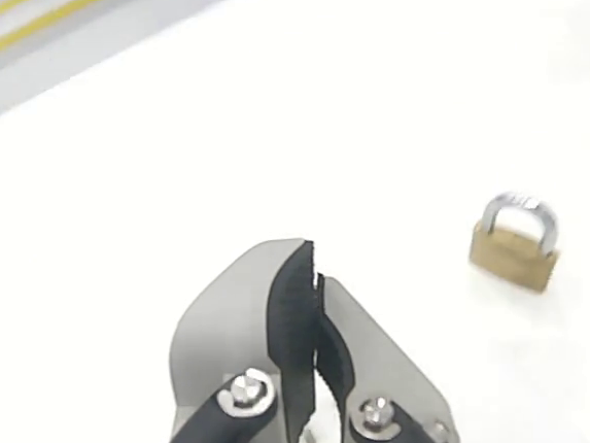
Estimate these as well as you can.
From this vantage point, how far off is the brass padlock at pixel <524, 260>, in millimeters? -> 254
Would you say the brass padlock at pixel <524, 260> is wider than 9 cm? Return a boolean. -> False
